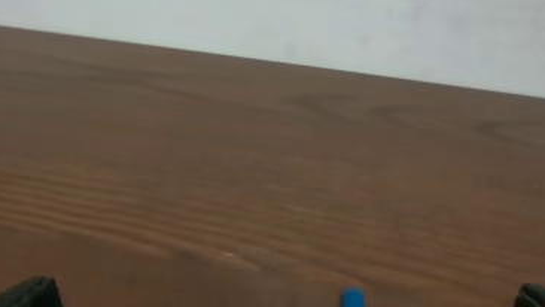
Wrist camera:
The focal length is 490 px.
I need to know: is point (163, 154) over 190 millimetres from the camera? Yes or no?
Answer: Yes.
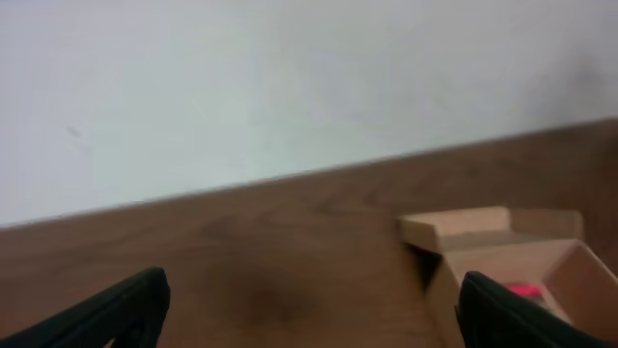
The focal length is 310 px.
I need to know: is point (512, 163) over 1000 millimetres from the camera? Yes or no?
Answer: No.
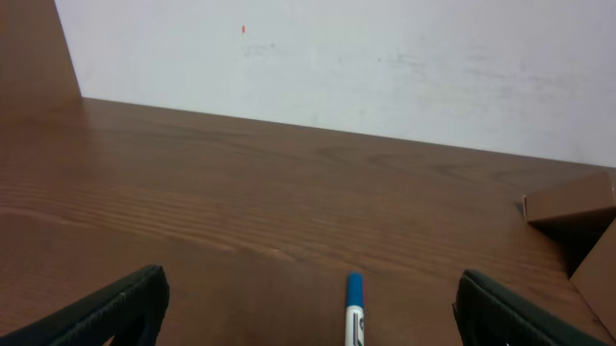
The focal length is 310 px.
I need to know: is point (403, 160) over 1100 millimetres from the camera? Yes or no?
Answer: No.
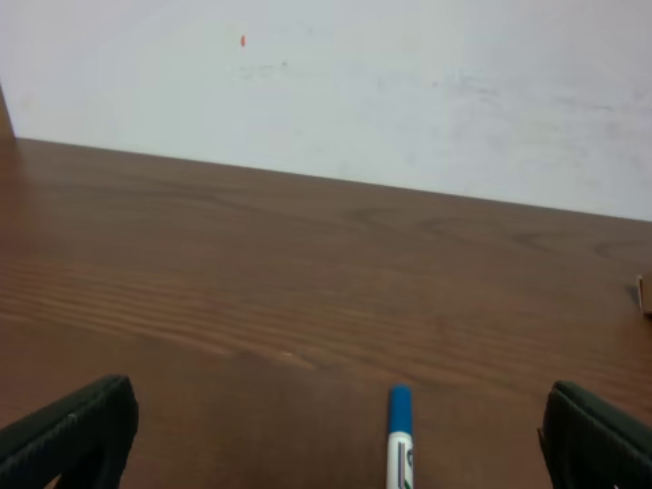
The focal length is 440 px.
I need to know: is point (563, 201) over 1000 millimetres from the camera? Yes or no?
Answer: No.
